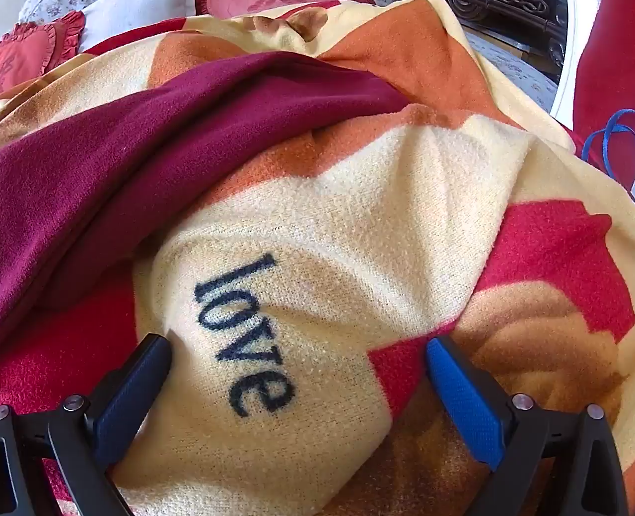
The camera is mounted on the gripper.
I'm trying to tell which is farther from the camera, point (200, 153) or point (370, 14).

point (370, 14)

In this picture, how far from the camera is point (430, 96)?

roughly 242 millimetres

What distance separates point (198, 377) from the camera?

roughly 81 millimetres

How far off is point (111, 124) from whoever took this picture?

roughly 93 millimetres

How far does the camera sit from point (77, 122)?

roughly 86 millimetres

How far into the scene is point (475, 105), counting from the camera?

roughly 220 millimetres

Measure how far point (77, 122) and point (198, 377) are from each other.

roughly 109 millimetres

